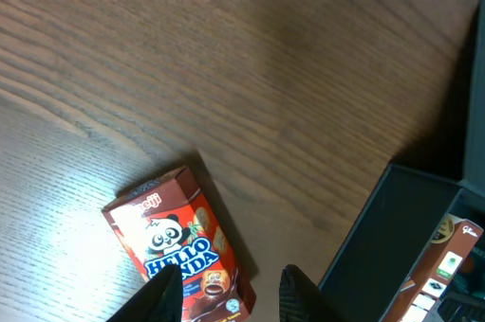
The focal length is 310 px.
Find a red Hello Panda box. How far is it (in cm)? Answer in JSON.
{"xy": [162, 221], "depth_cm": 23.9}
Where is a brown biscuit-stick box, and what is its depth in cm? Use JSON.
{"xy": [459, 232], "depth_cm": 23.0}
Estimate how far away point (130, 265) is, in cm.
28.7
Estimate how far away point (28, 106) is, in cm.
24.7
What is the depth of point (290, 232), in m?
0.301
